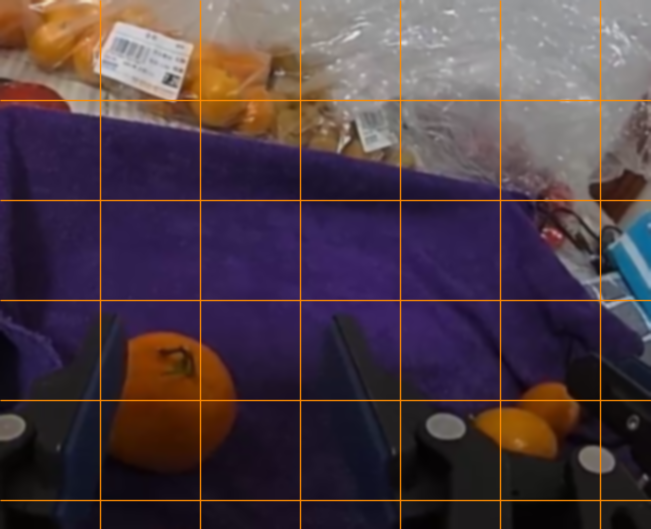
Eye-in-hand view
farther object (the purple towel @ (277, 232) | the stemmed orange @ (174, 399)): the purple towel
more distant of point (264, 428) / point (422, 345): point (422, 345)
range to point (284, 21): 32.5 centimetres
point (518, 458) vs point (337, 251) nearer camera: point (518, 458)
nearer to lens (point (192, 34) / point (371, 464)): point (371, 464)
